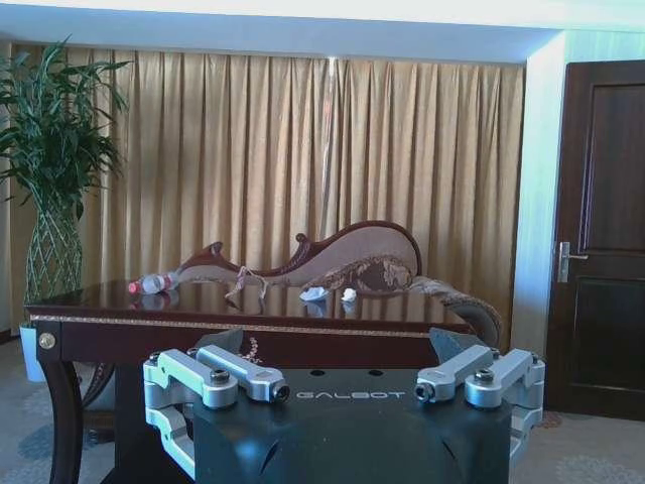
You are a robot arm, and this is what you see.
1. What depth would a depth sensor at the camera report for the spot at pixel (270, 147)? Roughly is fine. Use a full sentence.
The spot at pixel (270, 147) is at a depth of 3.2 metres.
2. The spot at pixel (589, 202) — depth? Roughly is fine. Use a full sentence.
Relative to the camera, the spot at pixel (589, 202) sits at a depth of 2.2 metres.
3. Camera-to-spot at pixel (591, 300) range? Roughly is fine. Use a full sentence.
From where the picture was taken, the spot at pixel (591, 300) is about 2.2 metres away.
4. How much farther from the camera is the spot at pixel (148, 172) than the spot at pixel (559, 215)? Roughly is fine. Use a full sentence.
The front-to-back separation from the spot at pixel (559, 215) back to the spot at pixel (148, 172) is 0.9 metres.
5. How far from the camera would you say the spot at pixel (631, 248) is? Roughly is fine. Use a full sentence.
In this image, the depth of the spot at pixel (631, 248) is roughly 2.2 metres.
